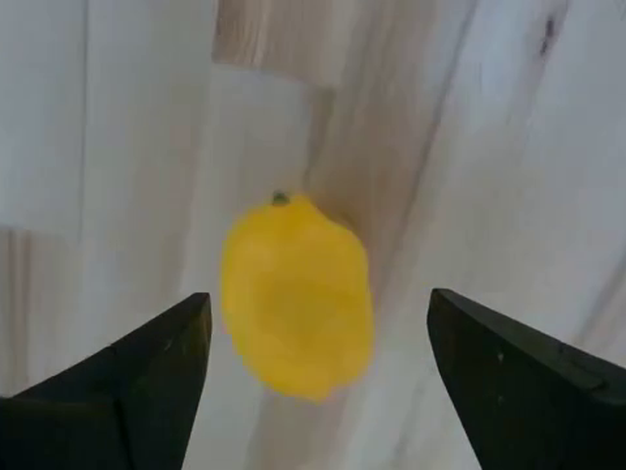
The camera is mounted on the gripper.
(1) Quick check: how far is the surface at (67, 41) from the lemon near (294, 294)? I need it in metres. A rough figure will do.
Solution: Around 0.12 m.
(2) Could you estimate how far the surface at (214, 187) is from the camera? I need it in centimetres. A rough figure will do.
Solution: Around 16 cm.
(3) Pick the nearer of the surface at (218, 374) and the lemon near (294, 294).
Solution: The lemon near (294, 294).
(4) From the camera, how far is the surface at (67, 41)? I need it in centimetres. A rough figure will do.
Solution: Around 14 cm.
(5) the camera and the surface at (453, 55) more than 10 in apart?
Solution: No.
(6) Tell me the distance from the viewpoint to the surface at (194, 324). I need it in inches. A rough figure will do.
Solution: Around 3 in.
